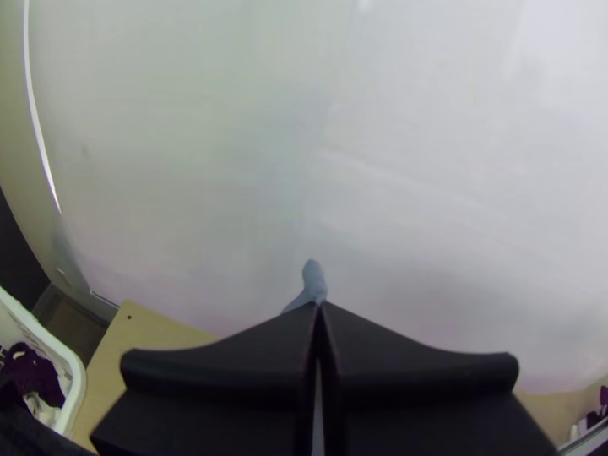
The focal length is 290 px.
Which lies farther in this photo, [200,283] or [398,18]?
[200,283]

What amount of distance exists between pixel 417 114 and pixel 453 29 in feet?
0.325

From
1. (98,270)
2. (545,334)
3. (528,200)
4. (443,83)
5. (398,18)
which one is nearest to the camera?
(398,18)

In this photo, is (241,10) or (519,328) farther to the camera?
(519,328)

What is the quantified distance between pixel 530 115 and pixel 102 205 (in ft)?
2.237

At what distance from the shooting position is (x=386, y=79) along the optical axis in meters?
0.248

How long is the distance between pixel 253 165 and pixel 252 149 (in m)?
0.021

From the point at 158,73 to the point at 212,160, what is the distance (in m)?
0.136

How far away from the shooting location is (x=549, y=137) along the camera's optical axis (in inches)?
8.93

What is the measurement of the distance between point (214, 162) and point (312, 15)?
8.40 inches

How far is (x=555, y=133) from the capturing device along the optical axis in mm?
221

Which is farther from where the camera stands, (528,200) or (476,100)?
(528,200)

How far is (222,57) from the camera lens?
26.5 cm

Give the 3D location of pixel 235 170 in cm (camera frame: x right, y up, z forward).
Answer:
(-8.7, 7.3, 35.4)

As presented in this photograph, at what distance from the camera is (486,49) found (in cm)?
19.8

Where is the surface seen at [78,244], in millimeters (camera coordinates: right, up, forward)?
(-596, -40, 600)

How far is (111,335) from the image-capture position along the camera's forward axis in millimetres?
343

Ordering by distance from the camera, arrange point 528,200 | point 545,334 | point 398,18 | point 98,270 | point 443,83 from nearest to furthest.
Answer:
point 398,18
point 443,83
point 528,200
point 545,334
point 98,270

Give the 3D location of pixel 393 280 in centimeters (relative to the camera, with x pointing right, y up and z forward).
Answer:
(13.3, -7.8, 41.3)

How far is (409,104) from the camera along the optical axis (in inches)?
10.13

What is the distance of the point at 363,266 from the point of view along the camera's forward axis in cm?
40.7

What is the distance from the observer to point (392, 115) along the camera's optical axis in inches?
10.62

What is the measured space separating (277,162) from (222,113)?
3.46 inches
